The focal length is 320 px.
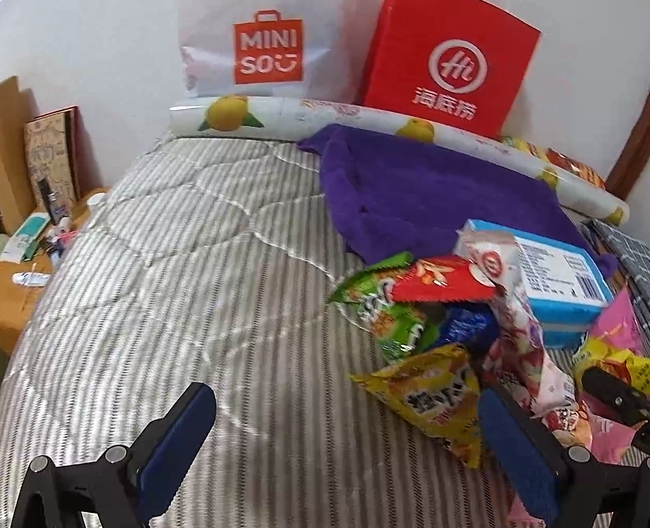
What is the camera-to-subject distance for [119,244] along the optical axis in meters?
0.24

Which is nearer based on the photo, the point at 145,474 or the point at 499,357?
the point at 145,474

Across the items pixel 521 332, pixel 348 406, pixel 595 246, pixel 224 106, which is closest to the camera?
pixel 521 332

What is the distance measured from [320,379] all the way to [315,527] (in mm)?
89

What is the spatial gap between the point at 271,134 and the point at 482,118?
31.8cm

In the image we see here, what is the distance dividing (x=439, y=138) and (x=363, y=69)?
0.661 feet

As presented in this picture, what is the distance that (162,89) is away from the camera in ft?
1.55

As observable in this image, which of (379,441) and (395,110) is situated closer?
(379,441)

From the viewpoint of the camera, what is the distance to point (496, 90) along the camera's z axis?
38.1 cm

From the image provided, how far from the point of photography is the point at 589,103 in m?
0.46

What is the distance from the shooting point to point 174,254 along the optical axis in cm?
23.9

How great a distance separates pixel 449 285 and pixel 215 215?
215 mm

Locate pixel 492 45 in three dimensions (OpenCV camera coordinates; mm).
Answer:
(227, -320, 329)

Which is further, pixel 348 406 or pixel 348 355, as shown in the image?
pixel 348 355

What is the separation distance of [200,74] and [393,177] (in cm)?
29.7

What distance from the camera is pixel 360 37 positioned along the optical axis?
0.43 m

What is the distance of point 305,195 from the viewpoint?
0.32 metres

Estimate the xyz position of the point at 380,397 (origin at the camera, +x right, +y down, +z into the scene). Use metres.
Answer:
(0.031, 0.075, 0.168)

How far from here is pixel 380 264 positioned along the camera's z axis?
19.1cm

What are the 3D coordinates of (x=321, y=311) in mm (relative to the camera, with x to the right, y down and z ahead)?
(-2, 33, 221)

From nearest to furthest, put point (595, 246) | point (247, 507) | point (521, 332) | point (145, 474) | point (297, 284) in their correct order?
1. point (145, 474)
2. point (247, 507)
3. point (521, 332)
4. point (297, 284)
5. point (595, 246)

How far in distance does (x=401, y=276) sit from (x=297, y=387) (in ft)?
0.29

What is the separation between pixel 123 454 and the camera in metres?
0.06
